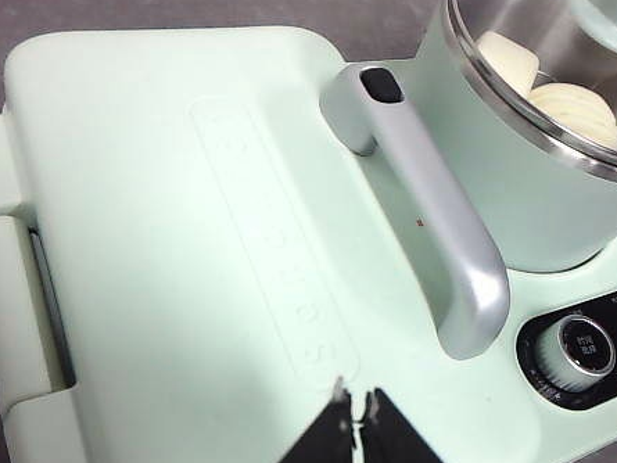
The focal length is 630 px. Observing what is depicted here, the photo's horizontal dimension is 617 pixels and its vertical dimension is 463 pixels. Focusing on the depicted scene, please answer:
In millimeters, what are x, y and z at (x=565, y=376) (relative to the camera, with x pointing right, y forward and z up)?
(121, 288, -69)

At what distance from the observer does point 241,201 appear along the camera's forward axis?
273 millimetres

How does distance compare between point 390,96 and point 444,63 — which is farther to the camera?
point 444,63

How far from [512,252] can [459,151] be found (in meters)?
0.06

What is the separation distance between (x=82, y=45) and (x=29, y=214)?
0.286 ft

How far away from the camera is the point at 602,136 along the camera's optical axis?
12.34 inches

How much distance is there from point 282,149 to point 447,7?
4.09 inches

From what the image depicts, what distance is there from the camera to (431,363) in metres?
0.25

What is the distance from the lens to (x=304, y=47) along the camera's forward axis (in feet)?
1.12

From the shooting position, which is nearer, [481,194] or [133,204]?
[133,204]

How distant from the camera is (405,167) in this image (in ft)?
0.83

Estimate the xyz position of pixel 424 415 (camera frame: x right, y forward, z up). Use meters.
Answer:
(0.045, 0.236, -0.071)

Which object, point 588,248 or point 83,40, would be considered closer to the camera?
point 83,40

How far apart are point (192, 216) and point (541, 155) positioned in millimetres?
152

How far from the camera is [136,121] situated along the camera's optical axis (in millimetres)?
284

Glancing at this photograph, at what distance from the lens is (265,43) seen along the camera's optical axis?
1.097ft

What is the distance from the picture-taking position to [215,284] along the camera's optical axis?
0.811ft

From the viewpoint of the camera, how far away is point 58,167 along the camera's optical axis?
26.1cm

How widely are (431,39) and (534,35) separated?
73 mm

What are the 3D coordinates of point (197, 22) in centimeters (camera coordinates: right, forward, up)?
(-7.7, 46.0, 14.7)

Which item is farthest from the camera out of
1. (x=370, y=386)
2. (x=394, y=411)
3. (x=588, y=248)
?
(x=588, y=248)

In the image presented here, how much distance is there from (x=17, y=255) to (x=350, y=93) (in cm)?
15.1

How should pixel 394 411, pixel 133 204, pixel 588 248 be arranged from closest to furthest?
pixel 394 411, pixel 133 204, pixel 588 248
